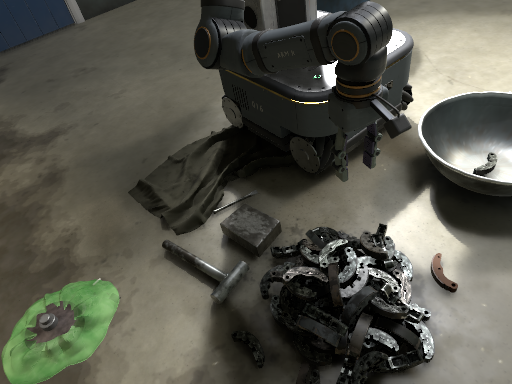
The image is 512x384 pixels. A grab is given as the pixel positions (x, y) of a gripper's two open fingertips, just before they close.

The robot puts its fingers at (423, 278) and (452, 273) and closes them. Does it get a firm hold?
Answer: Yes

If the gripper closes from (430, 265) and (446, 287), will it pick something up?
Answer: No

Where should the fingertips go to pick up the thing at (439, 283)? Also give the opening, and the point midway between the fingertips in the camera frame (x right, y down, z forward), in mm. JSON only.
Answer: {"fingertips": [[427, 276], [448, 273]], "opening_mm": 42, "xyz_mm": [369, 169, 778]}

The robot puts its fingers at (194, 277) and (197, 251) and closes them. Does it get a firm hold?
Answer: Yes

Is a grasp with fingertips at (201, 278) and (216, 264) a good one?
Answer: Yes

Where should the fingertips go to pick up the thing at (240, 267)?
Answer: [[192, 272], [204, 258]]

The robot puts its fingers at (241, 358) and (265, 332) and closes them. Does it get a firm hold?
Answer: Yes

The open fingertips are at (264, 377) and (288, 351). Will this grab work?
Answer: No

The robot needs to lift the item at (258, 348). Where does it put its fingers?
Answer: [[245, 352], [261, 337]]

